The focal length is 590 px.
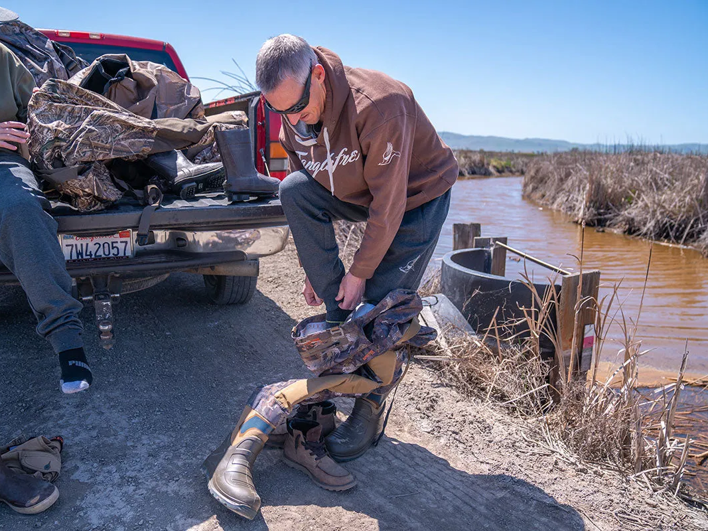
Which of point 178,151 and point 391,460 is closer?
point 391,460

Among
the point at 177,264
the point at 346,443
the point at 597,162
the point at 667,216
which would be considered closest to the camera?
the point at 346,443

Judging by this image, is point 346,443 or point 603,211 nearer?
point 346,443

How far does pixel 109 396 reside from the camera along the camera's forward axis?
299cm

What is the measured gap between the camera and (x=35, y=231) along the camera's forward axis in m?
2.48

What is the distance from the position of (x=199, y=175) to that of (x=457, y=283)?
2.06 metres

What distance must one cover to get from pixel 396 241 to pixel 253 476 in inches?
44.8

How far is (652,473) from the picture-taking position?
282 centimetres

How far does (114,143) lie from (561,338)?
2.69m

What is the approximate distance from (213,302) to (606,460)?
8.98 ft

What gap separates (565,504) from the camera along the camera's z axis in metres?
2.47

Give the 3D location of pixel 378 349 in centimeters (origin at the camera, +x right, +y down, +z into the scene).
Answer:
(10, 35, 247)

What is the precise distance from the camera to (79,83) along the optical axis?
3.37 metres

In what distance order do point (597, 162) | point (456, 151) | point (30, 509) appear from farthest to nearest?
point (456, 151) > point (597, 162) > point (30, 509)

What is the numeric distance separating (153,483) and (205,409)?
2.02 ft

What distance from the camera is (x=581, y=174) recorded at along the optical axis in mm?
14339

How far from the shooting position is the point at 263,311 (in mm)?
4285

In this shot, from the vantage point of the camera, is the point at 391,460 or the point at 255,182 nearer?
the point at 391,460

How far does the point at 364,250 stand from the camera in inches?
92.5

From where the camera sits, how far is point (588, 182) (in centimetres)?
1291

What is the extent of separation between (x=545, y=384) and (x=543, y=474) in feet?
2.17

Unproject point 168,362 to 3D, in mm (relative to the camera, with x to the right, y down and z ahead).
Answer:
(-1072, 559, 3408)

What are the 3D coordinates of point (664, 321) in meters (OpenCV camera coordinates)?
(3.29, 0.59, 6.31)
